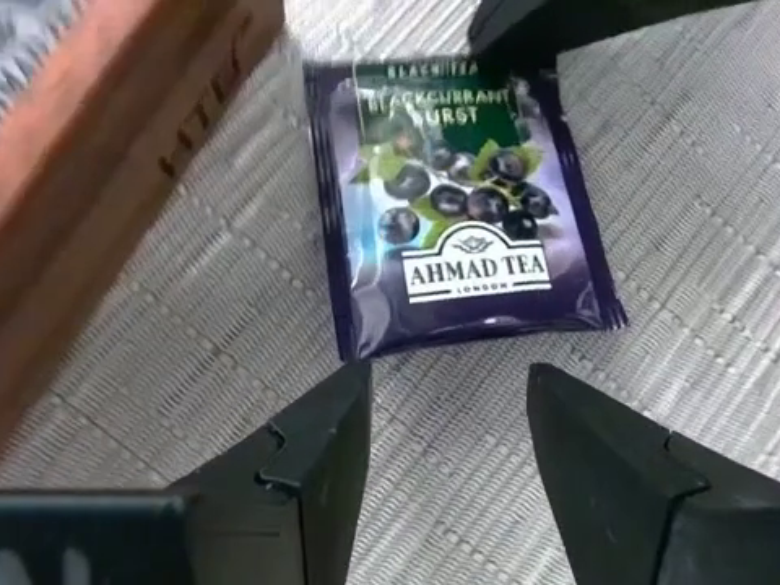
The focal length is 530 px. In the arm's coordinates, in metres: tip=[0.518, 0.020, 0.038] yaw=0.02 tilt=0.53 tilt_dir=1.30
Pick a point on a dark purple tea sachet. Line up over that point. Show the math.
Dark purple tea sachet: pixel (459, 132)
Where the gripper would land: (441, 388)
Gap right in the image: about 0.004 m
Gap up in the image: about 0.065 m
Image right, in the arm's axes = (cos(yaw), sin(yaw)) = (cos(0.02), sin(0.02)) = (1.000, 0.020)
Image up, in the arm's axes = (-sin(yaw), cos(yaw)) = (-0.020, 1.000)
Move = gap right * image right + gap up * image up = 0.004 * (1.000, 0.020) + 0.065 * (-0.020, 1.000) = (0.003, 0.065) m
Target = tip + move = (0.518, 0.020) + (0.003, 0.065) = (0.521, 0.085) m
Distance to move = sqrt(0.003^2 + 0.065^2) = 0.065 m
Already lined up (within 0.02 m)? 0.065 >= 0.02, so no
